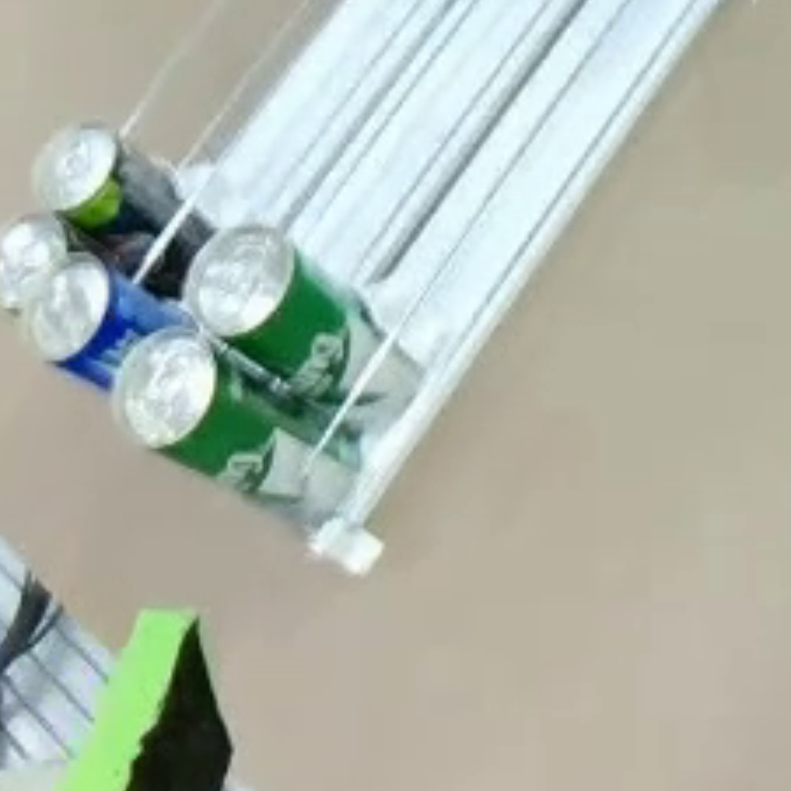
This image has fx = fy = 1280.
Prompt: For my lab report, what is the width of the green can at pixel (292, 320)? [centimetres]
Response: 5

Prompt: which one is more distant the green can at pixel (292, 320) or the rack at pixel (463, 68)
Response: rack

